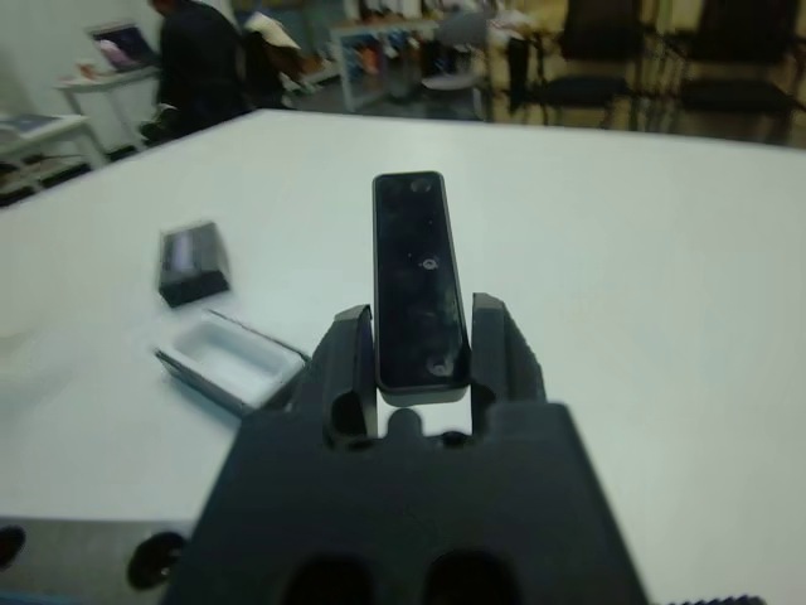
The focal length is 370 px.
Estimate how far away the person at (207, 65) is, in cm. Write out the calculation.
True span ≈ 39.8 cm
Edges: (160, 70), (240, 63)
Span in the image = √((240 − 160)² + (70 − 63)²) = 80 px
Depth = focal length × true span ÷ span in the image = 370 × 39.8 ÷ 80 = 184.1 cm
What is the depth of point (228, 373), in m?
0.252
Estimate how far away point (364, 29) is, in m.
3.151
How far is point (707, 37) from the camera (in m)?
1.739
